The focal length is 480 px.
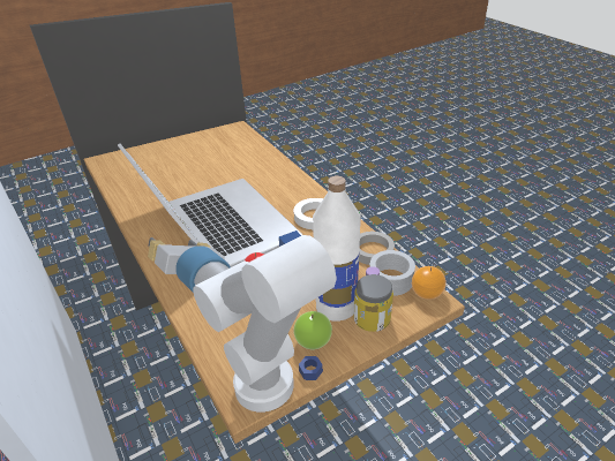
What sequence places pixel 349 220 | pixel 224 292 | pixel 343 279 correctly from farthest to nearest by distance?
pixel 343 279 > pixel 349 220 > pixel 224 292

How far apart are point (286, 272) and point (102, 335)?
1.558m

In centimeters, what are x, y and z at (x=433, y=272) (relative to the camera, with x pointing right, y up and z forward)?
(26.7, -8.9, 100.0)

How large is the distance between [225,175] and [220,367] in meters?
0.710

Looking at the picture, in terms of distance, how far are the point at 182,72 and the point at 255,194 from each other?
0.524 meters

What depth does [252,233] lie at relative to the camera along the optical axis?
1.225 m

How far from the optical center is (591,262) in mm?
2102

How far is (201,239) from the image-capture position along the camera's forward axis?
1.215 m

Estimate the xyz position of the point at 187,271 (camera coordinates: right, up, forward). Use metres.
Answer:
(-0.193, -0.067, 0.804)

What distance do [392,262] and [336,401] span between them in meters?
0.712

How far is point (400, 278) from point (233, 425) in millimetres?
445

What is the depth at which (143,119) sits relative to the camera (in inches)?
63.59

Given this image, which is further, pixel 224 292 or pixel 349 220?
pixel 349 220

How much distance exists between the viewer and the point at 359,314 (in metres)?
0.947

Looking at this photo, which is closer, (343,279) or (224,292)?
(224,292)

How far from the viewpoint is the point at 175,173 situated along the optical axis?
1500 millimetres

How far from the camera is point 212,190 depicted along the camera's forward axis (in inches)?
54.84

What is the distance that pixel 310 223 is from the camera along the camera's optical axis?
1239 millimetres

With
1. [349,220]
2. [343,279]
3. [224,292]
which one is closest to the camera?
[224,292]

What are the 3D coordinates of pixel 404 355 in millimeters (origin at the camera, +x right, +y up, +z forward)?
(357, -462, 1734)

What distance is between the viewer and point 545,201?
2.514 meters

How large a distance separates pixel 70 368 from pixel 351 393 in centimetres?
84.5
